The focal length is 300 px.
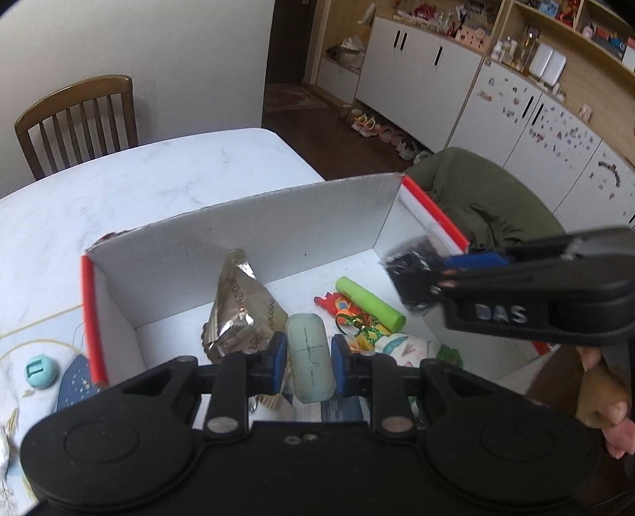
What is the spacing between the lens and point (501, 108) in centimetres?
121.5

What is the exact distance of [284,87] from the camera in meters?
2.516

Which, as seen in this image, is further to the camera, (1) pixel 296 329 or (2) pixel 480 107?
(2) pixel 480 107

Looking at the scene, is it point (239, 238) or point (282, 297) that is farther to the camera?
point (282, 297)

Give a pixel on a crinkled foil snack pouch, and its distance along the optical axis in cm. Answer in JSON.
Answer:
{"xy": [242, 305], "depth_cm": 19.2}

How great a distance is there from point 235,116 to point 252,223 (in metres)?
1.124

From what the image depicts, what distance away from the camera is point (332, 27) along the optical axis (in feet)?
6.775

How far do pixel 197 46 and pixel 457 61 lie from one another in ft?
4.818

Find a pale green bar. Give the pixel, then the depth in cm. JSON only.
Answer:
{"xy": [310, 357], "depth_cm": 14.7}

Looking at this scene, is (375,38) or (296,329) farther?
(375,38)

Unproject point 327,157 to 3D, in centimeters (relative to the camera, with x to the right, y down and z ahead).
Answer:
(10.2, -73.2, 182.4)

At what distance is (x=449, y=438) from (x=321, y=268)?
262mm

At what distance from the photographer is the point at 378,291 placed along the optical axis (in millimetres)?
305

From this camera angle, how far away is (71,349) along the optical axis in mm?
206

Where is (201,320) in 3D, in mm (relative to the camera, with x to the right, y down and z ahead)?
(-99, 45, 253)

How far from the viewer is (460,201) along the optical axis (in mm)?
569

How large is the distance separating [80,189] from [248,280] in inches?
13.43

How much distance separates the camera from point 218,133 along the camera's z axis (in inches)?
17.87

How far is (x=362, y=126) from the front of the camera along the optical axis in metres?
2.058
